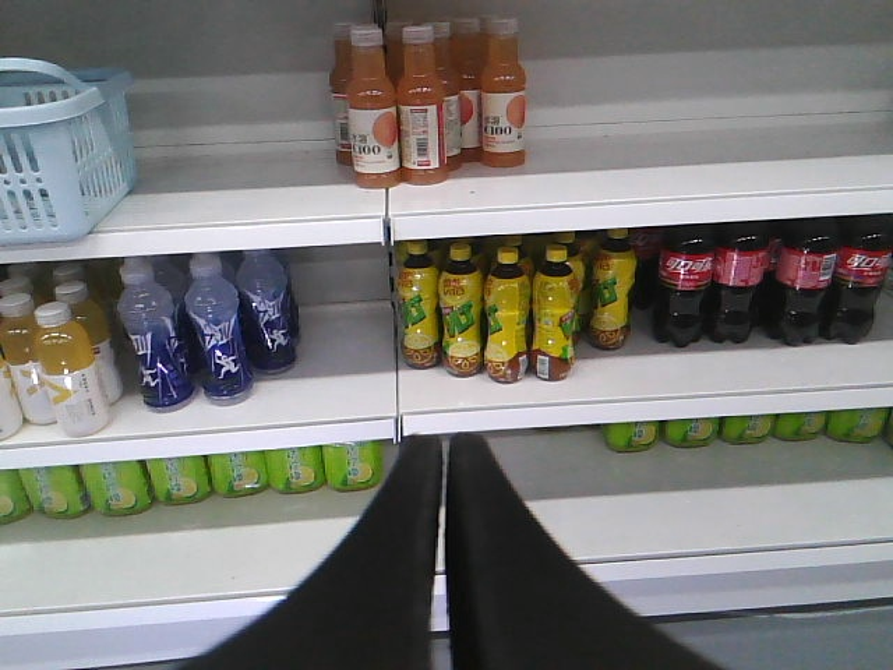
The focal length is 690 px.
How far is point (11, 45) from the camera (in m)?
1.04
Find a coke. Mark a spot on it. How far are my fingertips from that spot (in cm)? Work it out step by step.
Where the fingertips would meet: pixel (445, 486), depth ≈ 12.0 cm
Coke: pixel (687, 254), depth ≈ 103.7 cm
Forward = object depth - fingertip depth = 103.7 - 12.0 = 91.7 cm
Right of the fingertips ≈ 36.2 cm
Down from the fingertips ≈ -11.9 cm
Straight-line distance = √(forward² + right² + down²) = √(91.7² + 36.2² + (-11.9)²) = 99.3 cm
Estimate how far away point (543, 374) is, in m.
1.02
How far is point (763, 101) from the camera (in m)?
1.15
